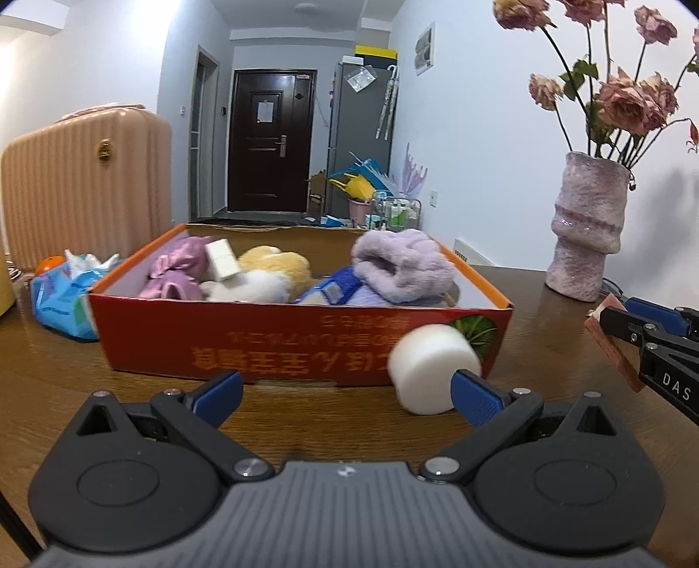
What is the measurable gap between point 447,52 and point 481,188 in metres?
0.948

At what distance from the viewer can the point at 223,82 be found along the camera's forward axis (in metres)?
3.386

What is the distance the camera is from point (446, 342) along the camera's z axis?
20.1 centimetres

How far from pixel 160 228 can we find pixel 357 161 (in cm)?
252.1

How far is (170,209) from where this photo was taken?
18.13 inches

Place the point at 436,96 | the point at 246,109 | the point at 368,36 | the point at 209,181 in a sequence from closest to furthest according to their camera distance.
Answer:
the point at 436,96 < the point at 368,36 < the point at 209,181 < the point at 246,109

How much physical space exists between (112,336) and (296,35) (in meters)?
4.668

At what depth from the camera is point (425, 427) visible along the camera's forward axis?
8.10 inches

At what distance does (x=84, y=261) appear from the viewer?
0.257m

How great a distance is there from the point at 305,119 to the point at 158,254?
443.3cm

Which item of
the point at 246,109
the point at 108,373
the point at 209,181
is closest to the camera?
the point at 108,373

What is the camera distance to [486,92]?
1.089 meters

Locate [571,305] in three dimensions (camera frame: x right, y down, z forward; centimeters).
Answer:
(35.3, 2.3, 43.0)

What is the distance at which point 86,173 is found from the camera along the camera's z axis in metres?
0.303

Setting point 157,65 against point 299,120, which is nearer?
point 157,65

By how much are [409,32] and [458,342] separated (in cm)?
289.4

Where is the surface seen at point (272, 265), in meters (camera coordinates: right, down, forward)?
(-0.073, -0.025, 0.312)

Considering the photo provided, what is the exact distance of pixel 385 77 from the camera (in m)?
2.467

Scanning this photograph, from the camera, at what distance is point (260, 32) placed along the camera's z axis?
3.237 m

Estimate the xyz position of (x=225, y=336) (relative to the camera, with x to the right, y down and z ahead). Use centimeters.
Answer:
(-8.3, 3.1, 20.9)

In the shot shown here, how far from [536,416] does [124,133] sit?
46.0 centimetres

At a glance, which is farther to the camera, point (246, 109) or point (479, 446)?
point (246, 109)

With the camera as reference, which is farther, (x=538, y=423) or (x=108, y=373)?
(x=108, y=373)
